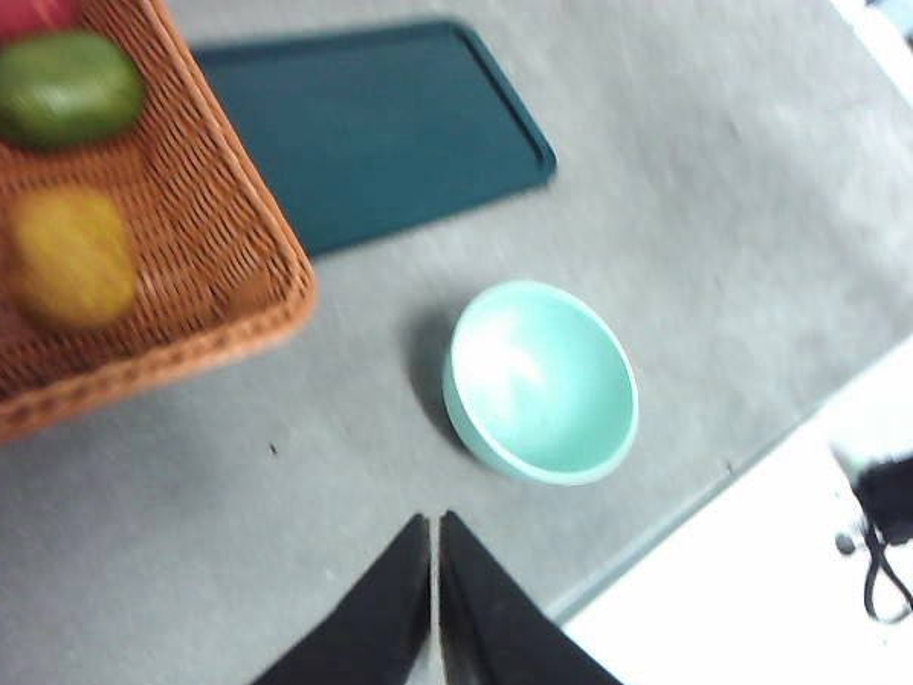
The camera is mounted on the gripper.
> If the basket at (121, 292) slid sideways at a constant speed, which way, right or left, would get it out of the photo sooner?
Left.
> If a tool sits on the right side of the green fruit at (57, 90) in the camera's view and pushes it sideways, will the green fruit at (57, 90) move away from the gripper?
Yes.
